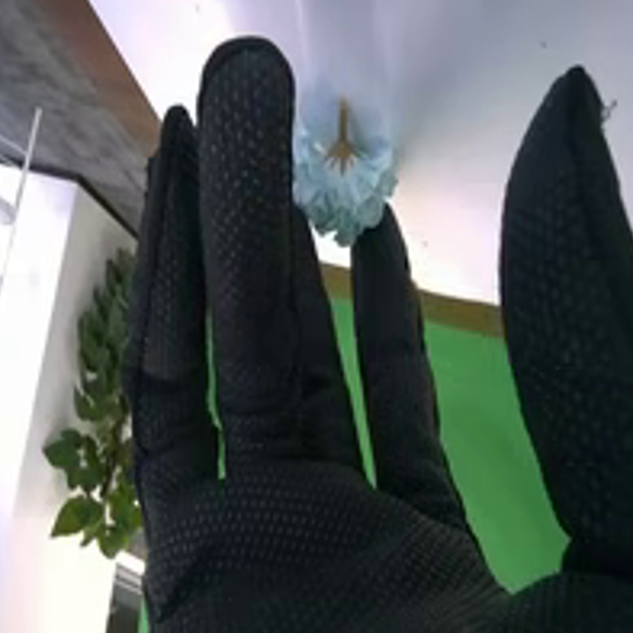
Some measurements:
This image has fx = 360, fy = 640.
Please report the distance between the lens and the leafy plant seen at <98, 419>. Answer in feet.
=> Approx. 8.7 feet
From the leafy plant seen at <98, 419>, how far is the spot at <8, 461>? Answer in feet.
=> Approx. 1.7 feet
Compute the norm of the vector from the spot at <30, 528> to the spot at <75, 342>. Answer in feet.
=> Approx. 2.4 feet
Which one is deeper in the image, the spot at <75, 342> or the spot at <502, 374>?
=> The spot at <75, 342>
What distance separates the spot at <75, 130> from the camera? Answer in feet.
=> Approx. 6.8 feet
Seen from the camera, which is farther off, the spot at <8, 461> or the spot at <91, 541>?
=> The spot at <91, 541>
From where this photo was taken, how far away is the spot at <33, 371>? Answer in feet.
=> Approx. 7.7 feet
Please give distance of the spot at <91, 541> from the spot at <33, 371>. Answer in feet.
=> Approx. 2.9 feet
